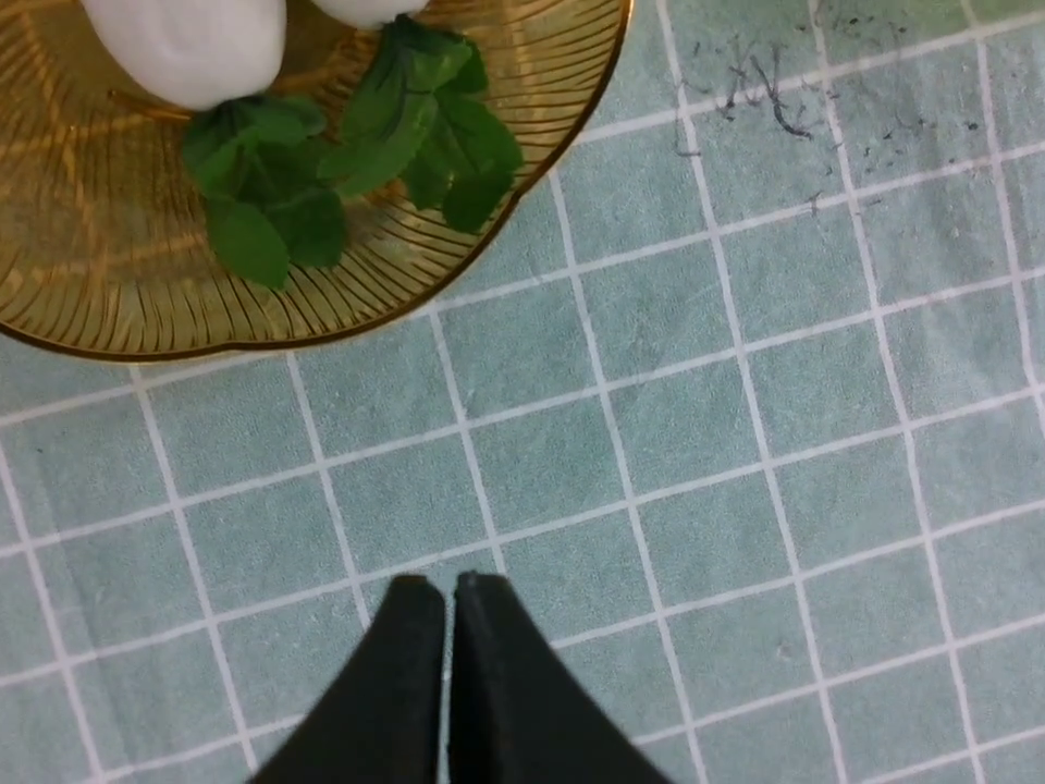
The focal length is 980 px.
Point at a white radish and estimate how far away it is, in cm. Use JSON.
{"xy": [196, 47], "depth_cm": 25.9}
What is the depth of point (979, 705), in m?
0.338
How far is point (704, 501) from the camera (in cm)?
32.4
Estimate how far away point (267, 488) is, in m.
0.312
